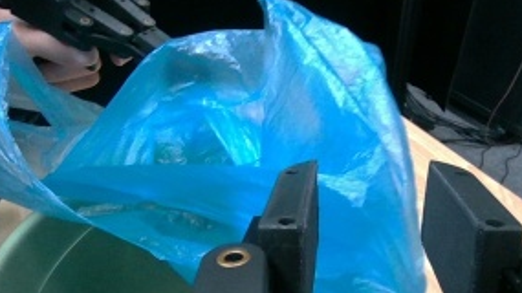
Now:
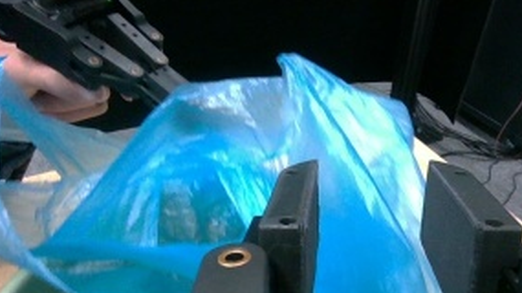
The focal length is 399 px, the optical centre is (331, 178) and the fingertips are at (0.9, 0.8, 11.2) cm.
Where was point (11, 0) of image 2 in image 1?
out of view
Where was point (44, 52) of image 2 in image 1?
[38, 16]
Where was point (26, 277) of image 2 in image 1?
[38, 217]
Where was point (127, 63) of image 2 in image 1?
[116, 24]
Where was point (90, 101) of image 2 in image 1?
[83, 66]
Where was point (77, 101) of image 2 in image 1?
[71, 66]
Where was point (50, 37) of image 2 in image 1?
out of view
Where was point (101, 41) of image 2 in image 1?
[91, 4]
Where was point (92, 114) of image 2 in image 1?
[86, 85]
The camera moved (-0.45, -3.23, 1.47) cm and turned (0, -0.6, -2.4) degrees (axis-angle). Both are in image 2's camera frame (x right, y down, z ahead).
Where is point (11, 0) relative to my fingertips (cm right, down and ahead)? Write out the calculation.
Same point in image 1: out of view, so can't triangulate
Estimated depth ~ 21.5 cm
Right of the camera ~ -17.4 cm
Down from the camera ~ -9.7 cm
Offset = (right, down, depth) - fingertips = (-17.4, -9.7, 21.5) - (0.9, 0.8, 11.2) = (-18.3, -10.5, 10.3) cm
Is that point where the fingertips would close? no
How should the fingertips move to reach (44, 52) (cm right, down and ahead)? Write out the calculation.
Same point in image 1: (38, 16)
Lens distortion: small
With the camera's turn undone = (38, 16) rotated by (0, 0.6, 2.4) degrees = (51, 5)
Parallax in y = 5 - 52 = -47 px
Pixels from centre = 5 - 178 = -173 px
Depth = (focal length * move down - pixels from centre * move ahead) / parallax = (399 * (-3.23) - (-173) * 1.47) / (-47) = (-1288.77 - (-254.31)) / (-47) = -1034.46 / (-47) = 22.0 cm
Right of the camera ~ -16.0 cm
Down from the camera ~ -7.1 cm
Offset = (right, down, depth) - fingertips = (-16.0, -7.1, 22.0) - (0.9, 0.8, 11.2) = (-16.9, -7.9, 10.8) cm
Is that point where the fingertips would close? no
